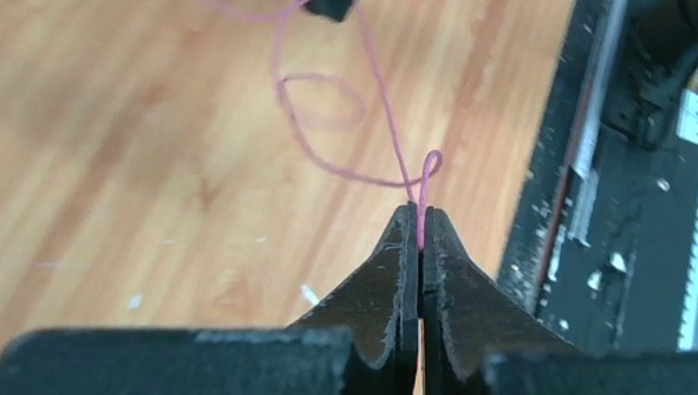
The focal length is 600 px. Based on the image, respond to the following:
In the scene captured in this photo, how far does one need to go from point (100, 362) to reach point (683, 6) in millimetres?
507

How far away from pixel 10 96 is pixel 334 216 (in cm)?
21.0

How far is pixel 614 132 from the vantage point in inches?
18.56

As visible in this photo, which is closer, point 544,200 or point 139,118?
point 139,118

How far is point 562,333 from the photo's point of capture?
0.42m

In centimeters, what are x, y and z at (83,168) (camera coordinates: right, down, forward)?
(-15.9, -1.9, 38.4)

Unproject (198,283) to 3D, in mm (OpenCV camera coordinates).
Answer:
(-89, 51, 382)

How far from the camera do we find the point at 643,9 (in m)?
0.49

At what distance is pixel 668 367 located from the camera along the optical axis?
0.03 meters

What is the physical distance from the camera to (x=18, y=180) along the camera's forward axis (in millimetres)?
375

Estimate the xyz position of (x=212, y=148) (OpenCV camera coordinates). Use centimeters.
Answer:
(-8.7, -3.2, 40.2)

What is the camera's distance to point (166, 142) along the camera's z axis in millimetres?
397

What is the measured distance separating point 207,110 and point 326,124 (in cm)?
7.9

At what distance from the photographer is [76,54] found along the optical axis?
15.66 inches

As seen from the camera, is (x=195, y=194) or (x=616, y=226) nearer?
(x=195, y=194)

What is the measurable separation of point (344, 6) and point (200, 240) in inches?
8.46

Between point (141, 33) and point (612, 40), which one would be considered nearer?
point (141, 33)

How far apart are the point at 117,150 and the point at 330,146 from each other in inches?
5.26

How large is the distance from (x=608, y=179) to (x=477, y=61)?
0.14m

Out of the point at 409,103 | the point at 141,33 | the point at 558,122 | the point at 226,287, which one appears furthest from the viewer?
the point at 558,122

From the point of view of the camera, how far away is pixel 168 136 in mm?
399

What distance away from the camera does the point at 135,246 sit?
380 millimetres

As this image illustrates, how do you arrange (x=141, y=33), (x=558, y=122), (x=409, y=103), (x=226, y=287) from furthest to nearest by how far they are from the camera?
(x=558, y=122), (x=409, y=103), (x=141, y=33), (x=226, y=287)
